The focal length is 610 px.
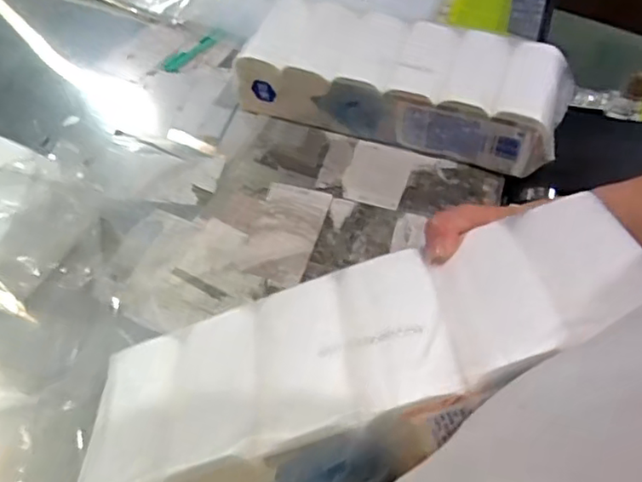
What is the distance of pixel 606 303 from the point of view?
318 mm

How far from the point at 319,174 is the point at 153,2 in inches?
18.69

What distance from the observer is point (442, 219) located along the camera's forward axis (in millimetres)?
416

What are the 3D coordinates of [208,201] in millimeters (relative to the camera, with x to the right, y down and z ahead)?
(-134, -47, 731)

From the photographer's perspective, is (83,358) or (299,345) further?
(83,358)

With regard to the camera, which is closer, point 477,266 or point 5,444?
point 477,266

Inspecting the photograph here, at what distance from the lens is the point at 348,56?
70.9 centimetres

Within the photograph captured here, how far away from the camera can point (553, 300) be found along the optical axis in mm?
341

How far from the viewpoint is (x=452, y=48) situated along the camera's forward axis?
0.708 m

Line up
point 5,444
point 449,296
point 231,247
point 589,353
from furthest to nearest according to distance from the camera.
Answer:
point 231,247 → point 5,444 → point 449,296 → point 589,353

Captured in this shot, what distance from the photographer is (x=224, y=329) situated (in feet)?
1.442

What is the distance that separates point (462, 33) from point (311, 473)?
0.562 m

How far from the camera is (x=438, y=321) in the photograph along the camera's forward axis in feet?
1.179

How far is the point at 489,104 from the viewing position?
659mm

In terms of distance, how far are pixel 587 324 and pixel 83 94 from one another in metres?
0.755

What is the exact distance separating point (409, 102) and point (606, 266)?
0.394m

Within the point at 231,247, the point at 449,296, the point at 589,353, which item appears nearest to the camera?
the point at 589,353

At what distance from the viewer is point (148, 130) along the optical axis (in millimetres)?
806

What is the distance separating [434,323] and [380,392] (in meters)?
0.055

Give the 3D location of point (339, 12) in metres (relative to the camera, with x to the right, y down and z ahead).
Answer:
(0.022, -0.274, 0.733)

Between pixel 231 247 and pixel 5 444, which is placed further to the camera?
pixel 231 247

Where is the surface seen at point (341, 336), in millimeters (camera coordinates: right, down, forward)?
(12, 59, 373)

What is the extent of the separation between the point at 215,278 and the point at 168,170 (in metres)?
0.178
